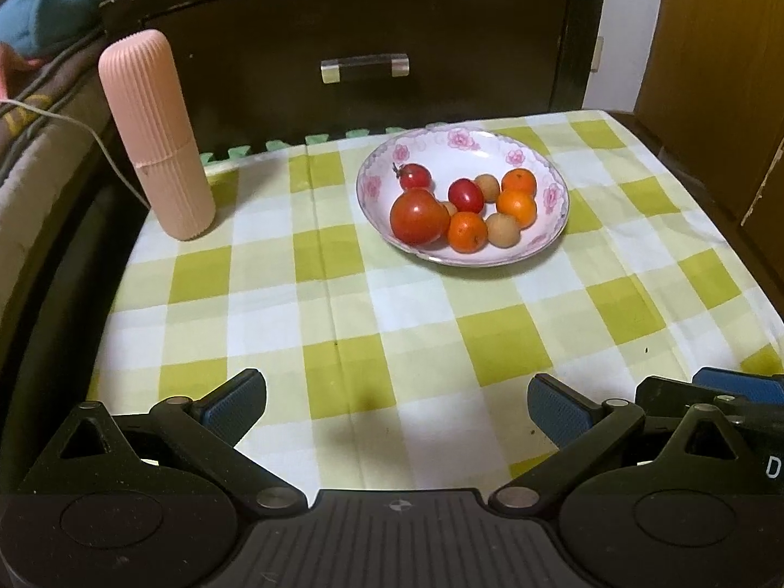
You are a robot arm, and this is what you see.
What is the distance between the camera and the tall pink ribbed container (cm)? Round it. Write numbers in words.
Answer:
Twenty-one centimetres
Could you tell me how far apart the white floral plate at (450, 151) and the tall pink ribbed container at (138, 70) really are (cm)? Round it. Write numbers in words.
Answer:
Twenty-nine centimetres
Of the two, the white floral plate and the tomato at (420, 220), which one is farther back?
Answer:
The white floral plate
Check whether the tomato at (420, 220) measures more than 2.6 centimetres from side to side.
Answer:
Yes
